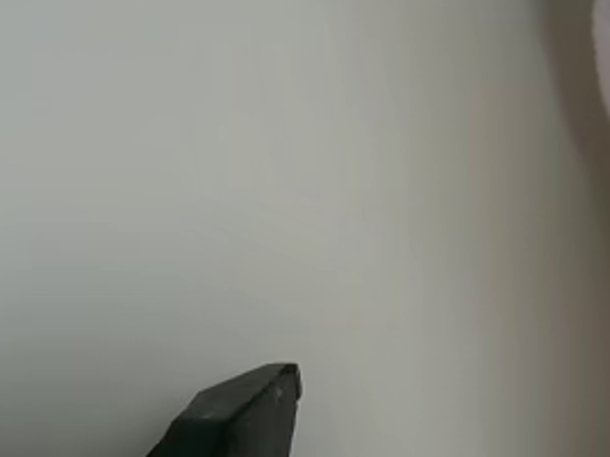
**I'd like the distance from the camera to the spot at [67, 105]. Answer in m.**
About 0.167 metres

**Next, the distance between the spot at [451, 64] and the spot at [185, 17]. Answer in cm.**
About 5.3 centimetres

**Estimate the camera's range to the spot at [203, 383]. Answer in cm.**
About 13.9 centimetres

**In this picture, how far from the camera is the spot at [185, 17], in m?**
About 0.184 metres

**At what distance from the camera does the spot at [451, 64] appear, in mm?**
About 188 millimetres

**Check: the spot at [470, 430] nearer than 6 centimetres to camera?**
No

